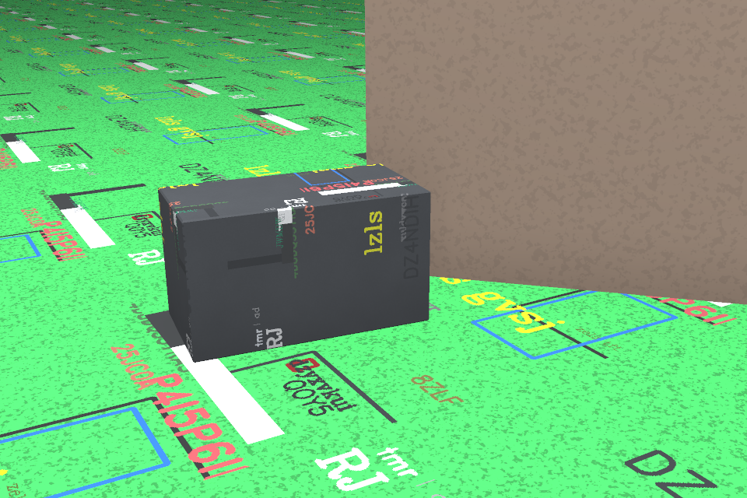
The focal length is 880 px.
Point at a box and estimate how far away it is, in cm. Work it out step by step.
Pixel: (294, 257)
Endpoints: (166, 276), (429, 247)
Apparent size = sqrt((429 - 166)^2 + (276 - 247)^2) = 265 px
True size: about 13.7 cm
Depth = focal length * true size / apparent size = 880 * 13.7 / 265 = 45.5 cm
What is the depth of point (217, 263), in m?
0.41
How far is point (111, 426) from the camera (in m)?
0.37
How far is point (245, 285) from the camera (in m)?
0.42
